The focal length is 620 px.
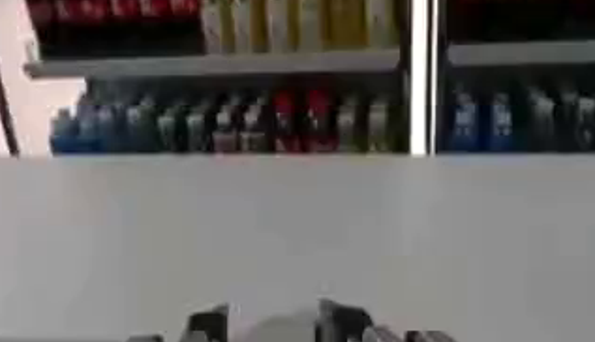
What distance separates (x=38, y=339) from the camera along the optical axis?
38.5cm

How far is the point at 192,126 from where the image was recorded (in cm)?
145.5

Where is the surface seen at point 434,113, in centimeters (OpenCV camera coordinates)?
(26.9, -11.2, 125.3)

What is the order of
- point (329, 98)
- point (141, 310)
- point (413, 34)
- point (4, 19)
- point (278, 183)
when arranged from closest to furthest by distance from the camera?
1. point (141, 310)
2. point (278, 183)
3. point (413, 34)
4. point (329, 98)
5. point (4, 19)

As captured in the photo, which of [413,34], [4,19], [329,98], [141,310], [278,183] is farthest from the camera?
[4,19]

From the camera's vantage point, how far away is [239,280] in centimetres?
43.5

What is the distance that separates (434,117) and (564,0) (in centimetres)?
33.6

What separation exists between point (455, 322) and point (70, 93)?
6.592ft

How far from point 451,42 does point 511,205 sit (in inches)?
31.63

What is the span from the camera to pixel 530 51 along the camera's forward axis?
123.4cm

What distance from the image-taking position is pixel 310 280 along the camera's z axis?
43.0 centimetres

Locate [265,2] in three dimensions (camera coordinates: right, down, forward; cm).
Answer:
(-7.0, -35.7, 133.8)

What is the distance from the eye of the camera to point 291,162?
623mm

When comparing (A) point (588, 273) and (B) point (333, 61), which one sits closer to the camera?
(A) point (588, 273)

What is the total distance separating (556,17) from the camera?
4.175 feet

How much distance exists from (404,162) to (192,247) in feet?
0.77

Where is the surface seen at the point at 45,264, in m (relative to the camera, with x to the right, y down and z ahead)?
(-0.197, 0.072, 0.472)

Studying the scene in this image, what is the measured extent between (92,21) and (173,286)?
1.13 m

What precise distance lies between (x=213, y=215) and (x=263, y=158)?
12.6 cm

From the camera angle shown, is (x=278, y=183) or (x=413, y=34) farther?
(x=413, y=34)

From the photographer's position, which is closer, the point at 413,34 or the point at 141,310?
the point at 141,310

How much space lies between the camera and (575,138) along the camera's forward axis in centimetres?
130.5

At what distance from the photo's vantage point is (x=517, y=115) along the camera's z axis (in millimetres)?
1370
